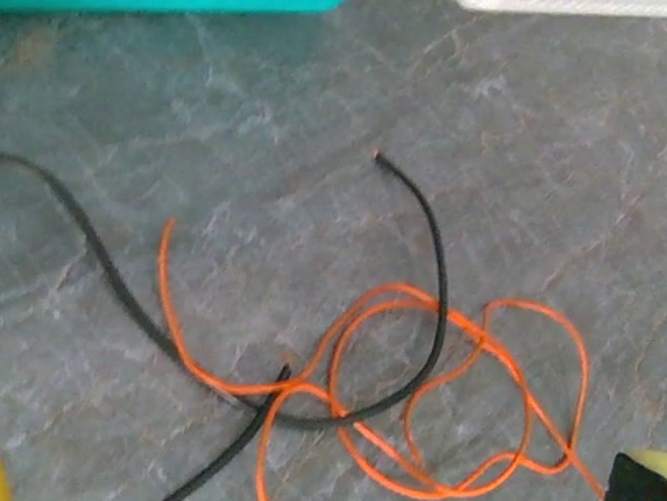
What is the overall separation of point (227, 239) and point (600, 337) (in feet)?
0.57

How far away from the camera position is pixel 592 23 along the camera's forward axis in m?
0.39

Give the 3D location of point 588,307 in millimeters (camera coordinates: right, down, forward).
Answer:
(112, 25, 291)

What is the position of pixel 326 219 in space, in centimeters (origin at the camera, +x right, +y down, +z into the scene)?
(-0.3, -1.2, 24.1)

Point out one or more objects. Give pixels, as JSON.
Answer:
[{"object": "black cable", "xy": [107, 263]}, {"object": "orange cable", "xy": [434, 395]}]

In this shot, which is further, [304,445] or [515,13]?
[515,13]

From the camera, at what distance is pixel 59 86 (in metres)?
0.21

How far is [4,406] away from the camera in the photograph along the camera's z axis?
16.8 centimetres

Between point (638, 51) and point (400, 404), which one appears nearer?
point (400, 404)

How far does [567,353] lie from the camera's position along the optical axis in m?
0.28

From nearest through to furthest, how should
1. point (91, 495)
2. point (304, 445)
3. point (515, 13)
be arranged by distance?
point (91, 495) → point (304, 445) → point (515, 13)

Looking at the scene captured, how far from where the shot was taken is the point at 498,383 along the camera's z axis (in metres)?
0.25

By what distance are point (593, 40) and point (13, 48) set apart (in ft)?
1.03

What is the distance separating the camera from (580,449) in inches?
10.17

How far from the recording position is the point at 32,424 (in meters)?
0.17

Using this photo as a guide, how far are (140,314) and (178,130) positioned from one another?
70 millimetres

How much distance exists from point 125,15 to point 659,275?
0.27 m

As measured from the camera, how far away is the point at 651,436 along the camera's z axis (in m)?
0.28
